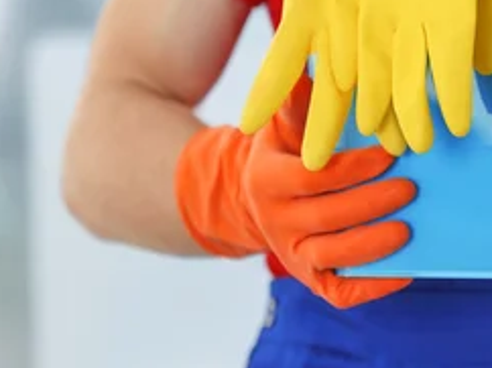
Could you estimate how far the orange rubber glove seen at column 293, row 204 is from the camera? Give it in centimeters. 164.7cm.
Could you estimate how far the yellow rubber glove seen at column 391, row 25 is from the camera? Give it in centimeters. 151.9cm.
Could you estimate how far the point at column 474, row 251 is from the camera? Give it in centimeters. 156.0cm.
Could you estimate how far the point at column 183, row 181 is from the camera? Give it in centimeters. 181.5cm.
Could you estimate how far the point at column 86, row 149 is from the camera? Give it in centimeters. 191.2cm.
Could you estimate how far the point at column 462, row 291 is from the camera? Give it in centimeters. 177.5cm.
